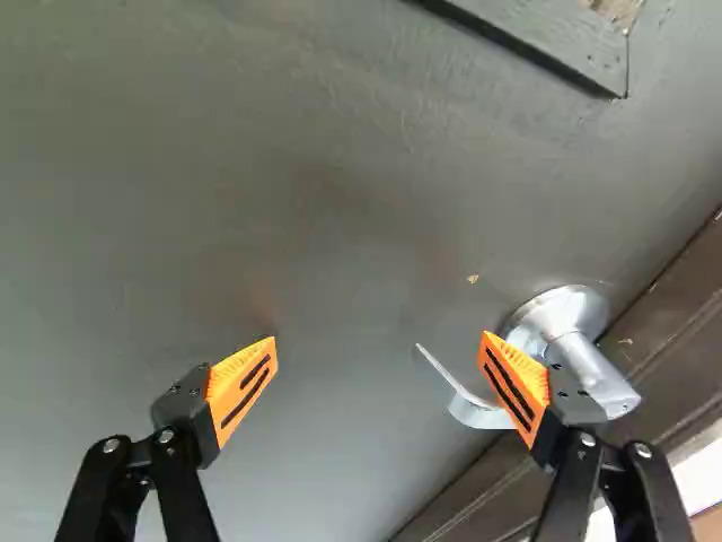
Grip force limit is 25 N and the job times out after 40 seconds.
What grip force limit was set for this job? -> 25 N
Depth of the point at (69, 282) from the viewer in inches? -> ~5.1 inches
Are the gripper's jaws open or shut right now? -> The gripper is open, with a wide gap between its two fingers.
the point at (556, 18) further from lens than the point at (168, 331) -> no
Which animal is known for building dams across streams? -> The beaver
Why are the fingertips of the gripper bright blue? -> They're orange, not blue.
Which object has the greater depth, the point at (304, 264) or the point at (230, 167)? -> the point at (304, 264)
Ranking the silver lever handle seen at (589, 368) and the point at (315, 506) by distance from the camera, which comes out farther? -> the point at (315, 506)
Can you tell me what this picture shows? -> A gripper with two jaws is in front of a grey door with a shiny metal lever handle, next to a brown frame.
